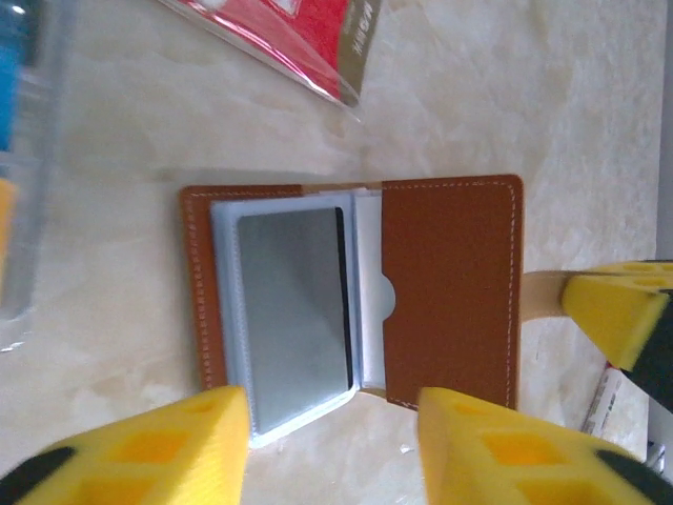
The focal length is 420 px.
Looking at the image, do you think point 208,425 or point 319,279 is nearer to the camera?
point 208,425

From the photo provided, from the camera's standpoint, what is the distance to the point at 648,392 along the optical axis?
0.153 metres

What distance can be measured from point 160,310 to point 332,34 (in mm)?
139

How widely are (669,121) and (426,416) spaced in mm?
656

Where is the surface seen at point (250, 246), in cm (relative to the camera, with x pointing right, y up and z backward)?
(-3.0, 0.3, -15.6)

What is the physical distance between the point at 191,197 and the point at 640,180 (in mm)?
539

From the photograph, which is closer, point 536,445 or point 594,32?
point 536,445

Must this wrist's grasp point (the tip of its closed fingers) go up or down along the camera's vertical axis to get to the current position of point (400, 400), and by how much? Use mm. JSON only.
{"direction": "down", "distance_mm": 34}

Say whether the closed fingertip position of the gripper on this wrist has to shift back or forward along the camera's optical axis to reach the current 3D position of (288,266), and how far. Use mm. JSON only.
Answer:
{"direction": "forward", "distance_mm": 75}

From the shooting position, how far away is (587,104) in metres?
0.378

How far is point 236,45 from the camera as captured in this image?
6.36 inches

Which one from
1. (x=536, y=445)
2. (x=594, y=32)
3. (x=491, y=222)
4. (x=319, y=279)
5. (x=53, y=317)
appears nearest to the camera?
(x=536, y=445)

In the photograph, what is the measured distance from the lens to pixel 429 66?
23.8cm

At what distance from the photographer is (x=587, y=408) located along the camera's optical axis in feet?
1.356

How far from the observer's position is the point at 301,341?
0.178 meters

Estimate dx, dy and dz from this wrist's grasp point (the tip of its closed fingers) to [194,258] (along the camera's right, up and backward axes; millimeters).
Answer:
(-51, 33, -59)

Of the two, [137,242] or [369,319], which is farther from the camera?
[369,319]

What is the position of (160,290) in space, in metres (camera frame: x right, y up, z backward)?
(-0.062, -0.013, -0.152)

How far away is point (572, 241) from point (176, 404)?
15.25 inches

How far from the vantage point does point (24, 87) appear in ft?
0.398

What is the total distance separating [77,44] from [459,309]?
0.545 ft

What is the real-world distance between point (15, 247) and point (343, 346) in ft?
0.430

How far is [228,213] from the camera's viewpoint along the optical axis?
0.148m

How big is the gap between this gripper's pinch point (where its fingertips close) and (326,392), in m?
0.099

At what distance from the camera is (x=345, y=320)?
0.633 ft

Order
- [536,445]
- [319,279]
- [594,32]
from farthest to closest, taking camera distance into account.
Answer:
[594,32], [319,279], [536,445]

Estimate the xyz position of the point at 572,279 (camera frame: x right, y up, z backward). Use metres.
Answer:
(0.106, -0.010, -0.178)
